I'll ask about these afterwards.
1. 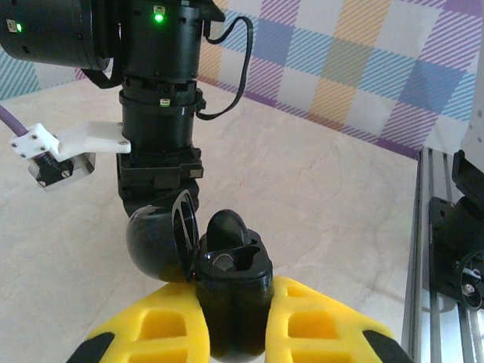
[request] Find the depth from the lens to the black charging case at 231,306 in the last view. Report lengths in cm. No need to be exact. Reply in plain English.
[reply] I'd say 7 centimetres.
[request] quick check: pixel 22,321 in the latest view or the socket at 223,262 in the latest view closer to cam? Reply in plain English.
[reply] The socket at 223,262 in the latest view, I think.
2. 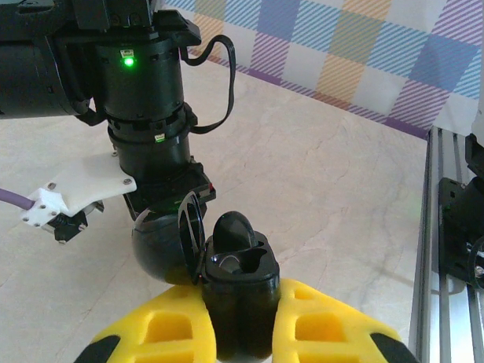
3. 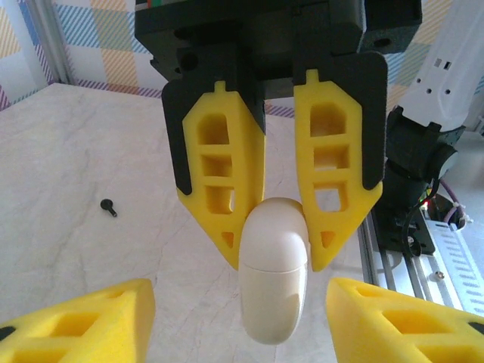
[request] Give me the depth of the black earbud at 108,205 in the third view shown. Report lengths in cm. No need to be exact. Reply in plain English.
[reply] 41 centimetres.
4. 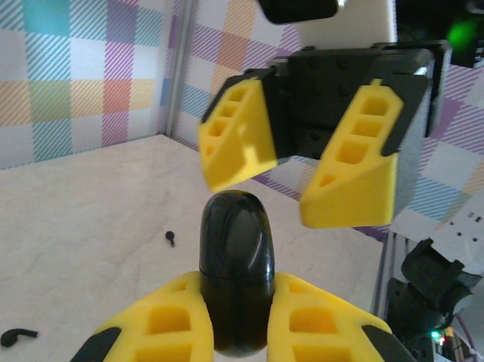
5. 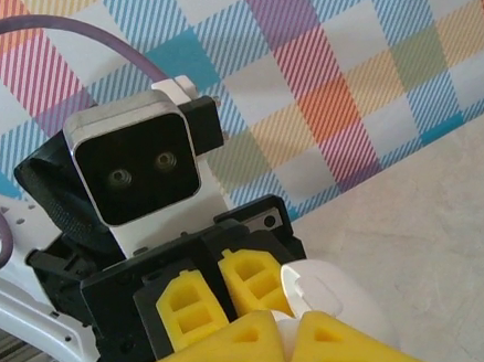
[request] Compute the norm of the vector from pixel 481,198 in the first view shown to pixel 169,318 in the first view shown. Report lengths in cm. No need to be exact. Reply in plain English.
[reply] It comes to 40 centimetres.
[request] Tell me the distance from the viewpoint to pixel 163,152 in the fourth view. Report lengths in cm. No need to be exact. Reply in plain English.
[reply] About 84 centimetres.
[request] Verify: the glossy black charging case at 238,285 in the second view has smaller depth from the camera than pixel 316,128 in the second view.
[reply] yes
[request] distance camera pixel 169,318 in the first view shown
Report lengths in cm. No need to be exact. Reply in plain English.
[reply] I'd estimate 7 centimetres.
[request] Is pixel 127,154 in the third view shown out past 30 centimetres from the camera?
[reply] yes
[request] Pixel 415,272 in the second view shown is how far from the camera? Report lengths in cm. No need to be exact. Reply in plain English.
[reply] That's 34 centimetres.
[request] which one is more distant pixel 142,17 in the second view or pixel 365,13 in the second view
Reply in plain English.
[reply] That would be pixel 365,13 in the second view.
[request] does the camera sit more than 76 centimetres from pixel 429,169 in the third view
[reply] no
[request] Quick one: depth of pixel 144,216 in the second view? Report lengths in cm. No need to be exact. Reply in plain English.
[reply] Close to 8 centimetres.
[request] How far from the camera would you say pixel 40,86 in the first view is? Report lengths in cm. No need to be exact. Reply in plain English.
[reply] Roughly 62 centimetres from the viewpoint.
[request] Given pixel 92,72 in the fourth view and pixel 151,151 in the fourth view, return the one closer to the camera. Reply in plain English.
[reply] Pretty sure it's pixel 92,72 in the fourth view.
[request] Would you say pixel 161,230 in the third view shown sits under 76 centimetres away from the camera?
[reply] yes
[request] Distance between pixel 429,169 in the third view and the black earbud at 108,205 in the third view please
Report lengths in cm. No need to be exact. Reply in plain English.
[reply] About 42 centimetres apart.
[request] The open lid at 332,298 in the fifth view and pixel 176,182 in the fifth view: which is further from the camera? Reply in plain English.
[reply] The more distant is pixel 176,182 in the fifth view.
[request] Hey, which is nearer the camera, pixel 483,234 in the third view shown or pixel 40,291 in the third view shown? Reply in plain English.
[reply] Closer: pixel 40,291 in the third view shown
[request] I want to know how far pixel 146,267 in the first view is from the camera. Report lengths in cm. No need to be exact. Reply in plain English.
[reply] Around 8 centimetres.
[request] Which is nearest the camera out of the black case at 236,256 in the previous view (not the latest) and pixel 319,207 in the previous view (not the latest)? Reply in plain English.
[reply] That's the black case at 236,256 in the previous view (not the latest).
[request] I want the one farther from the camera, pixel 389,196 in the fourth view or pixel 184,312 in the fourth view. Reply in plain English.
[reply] Pixel 389,196 in the fourth view is farther.
